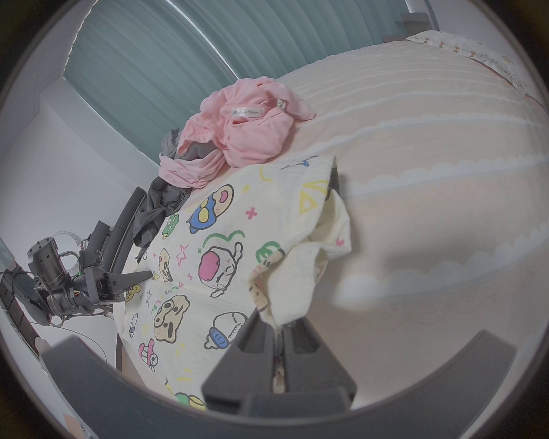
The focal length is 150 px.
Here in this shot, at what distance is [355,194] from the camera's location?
0.360ft

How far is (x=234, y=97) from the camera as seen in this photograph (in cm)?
20.0

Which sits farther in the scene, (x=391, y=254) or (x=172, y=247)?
(x=172, y=247)

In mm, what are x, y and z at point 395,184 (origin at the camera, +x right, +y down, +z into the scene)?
(94, -28, 94)

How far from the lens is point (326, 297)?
8.2 centimetres

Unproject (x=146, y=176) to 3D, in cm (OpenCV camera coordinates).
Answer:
(-179.4, -61.0, 162.6)

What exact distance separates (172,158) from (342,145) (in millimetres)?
344

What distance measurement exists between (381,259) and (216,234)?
0.11 metres

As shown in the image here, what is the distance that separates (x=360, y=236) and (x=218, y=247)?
0.324ft

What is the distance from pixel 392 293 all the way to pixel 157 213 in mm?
365

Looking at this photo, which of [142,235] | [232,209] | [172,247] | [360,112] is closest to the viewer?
[232,209]

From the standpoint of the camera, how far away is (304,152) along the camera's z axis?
0.17m

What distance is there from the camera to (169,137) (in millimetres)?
298

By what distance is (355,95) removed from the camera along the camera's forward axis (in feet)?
0.62

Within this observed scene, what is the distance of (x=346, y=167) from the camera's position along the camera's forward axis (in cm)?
12.9

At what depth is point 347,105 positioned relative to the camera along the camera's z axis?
0.607ft

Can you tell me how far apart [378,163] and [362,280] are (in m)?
0.10

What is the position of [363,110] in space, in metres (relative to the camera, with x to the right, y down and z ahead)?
(0.125, -0.154, 0.159)

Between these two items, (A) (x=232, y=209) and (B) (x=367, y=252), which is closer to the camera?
(B) (x=367, y=252)

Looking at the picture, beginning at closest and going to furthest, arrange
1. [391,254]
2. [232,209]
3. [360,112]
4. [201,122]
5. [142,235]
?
[391,254] < [232,209] < [360,112] < [201,122] < [142,235]

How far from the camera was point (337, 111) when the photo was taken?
0.19 meters

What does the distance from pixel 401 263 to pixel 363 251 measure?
0.03 m
